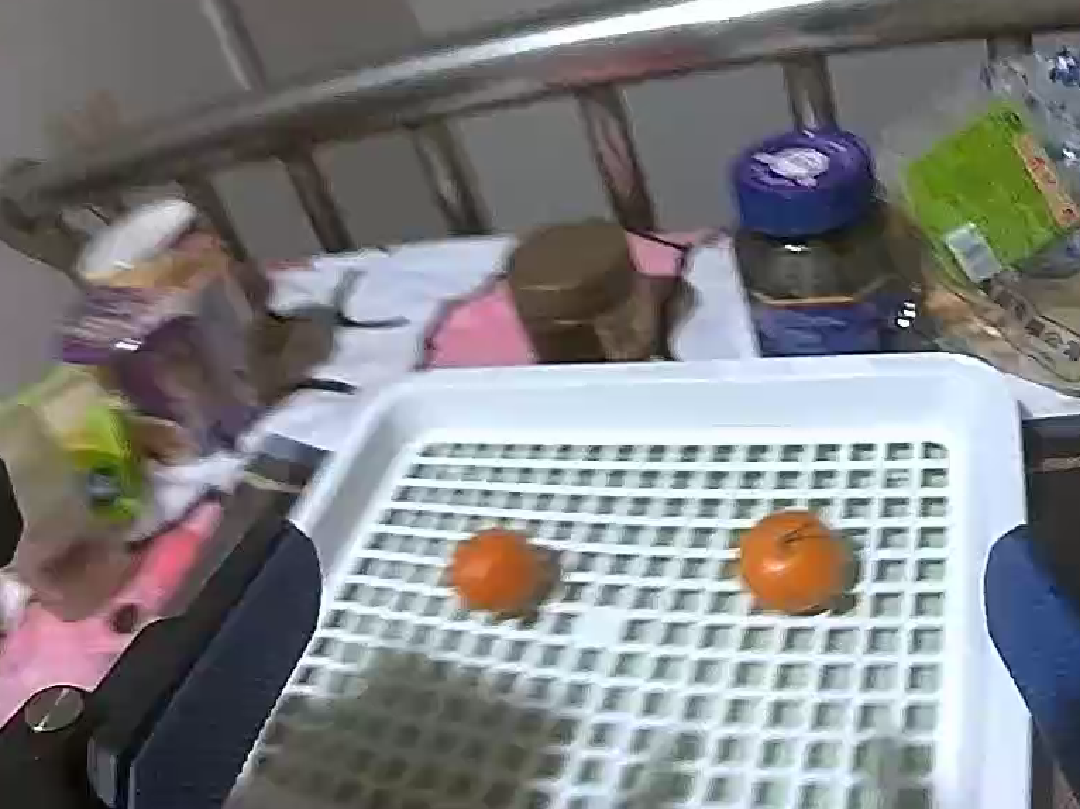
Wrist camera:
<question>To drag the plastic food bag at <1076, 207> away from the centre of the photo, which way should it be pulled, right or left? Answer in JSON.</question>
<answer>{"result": "right"}</answer>
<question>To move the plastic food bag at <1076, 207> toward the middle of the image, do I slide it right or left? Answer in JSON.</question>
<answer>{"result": "left"}</answer>
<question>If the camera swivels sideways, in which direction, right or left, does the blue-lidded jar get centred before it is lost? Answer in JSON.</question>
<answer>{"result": "right"}</answer>
